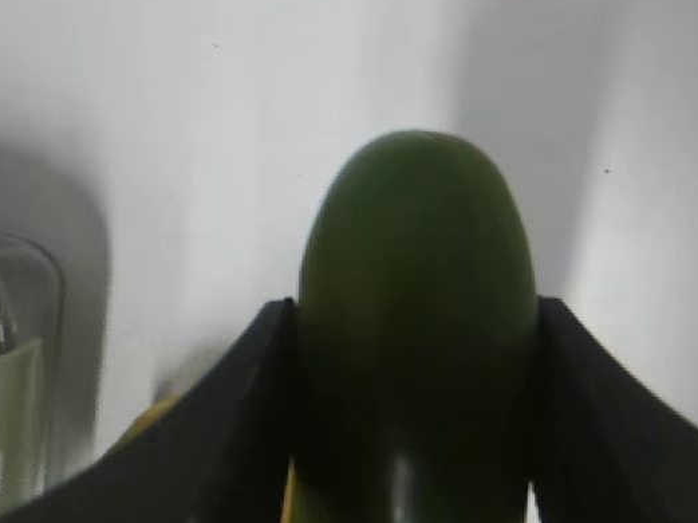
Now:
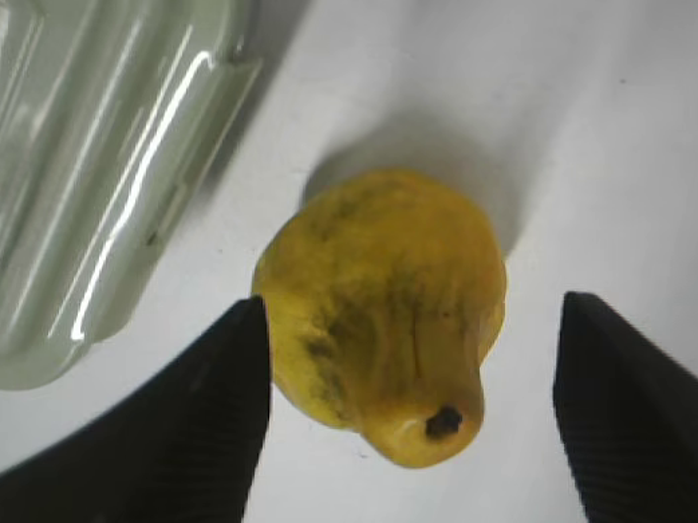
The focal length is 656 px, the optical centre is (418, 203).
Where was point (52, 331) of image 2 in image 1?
out of view
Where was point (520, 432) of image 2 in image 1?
out of view
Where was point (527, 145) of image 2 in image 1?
hidden
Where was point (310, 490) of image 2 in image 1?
out of view
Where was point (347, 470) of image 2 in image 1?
out of view
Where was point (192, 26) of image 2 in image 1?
out of view
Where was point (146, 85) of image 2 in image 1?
out of view
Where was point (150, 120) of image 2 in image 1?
out of view
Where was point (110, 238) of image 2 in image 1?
out of view
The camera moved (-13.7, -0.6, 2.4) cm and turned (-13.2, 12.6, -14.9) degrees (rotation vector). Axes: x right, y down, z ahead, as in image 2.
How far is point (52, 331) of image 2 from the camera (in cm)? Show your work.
Match in image 1: out of view, so can't triangulate
Depth: about 16.9 cm
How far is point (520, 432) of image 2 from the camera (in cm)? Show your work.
Match in image 1: out of view, so can't triangulate
Depth: about 23.7 cm
